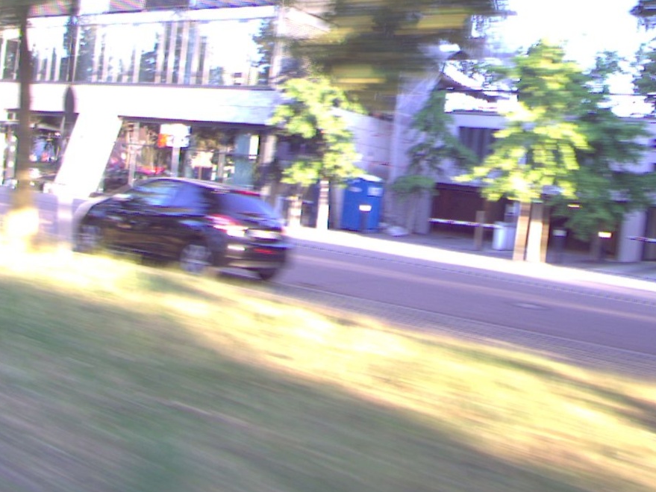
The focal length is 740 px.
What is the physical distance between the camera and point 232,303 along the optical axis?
8801 millimetres

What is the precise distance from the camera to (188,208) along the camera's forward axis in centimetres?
1161

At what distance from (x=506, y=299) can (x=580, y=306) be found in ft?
4.51

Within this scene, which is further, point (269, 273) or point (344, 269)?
point (344, 269)

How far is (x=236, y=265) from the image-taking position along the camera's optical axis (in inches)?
444

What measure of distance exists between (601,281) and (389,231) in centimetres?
1282

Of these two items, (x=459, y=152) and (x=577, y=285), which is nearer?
(x=577, y=285)

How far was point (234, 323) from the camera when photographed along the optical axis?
302 inches

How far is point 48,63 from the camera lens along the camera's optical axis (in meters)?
34.8

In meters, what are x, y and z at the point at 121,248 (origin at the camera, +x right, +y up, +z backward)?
(-3.26, -0.02, -12.38)

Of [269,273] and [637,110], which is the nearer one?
[269,273]

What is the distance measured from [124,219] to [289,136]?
1312cm

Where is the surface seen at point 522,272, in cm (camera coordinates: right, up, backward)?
(494, -65, -1822)

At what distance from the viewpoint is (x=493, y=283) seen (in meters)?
15.4

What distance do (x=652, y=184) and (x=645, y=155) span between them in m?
4.03

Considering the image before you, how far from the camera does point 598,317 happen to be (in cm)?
1176

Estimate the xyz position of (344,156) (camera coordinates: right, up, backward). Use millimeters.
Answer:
(589, 2886, -24814)

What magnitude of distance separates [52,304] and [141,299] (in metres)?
1.00

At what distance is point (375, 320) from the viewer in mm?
9581

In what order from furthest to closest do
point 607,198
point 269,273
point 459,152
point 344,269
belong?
point 459,152, point 607,198, point 344,269, point 269,273

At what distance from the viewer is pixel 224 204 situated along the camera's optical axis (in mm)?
11394

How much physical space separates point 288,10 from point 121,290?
4.42 m

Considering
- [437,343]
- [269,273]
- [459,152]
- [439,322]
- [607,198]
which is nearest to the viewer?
[437,343]
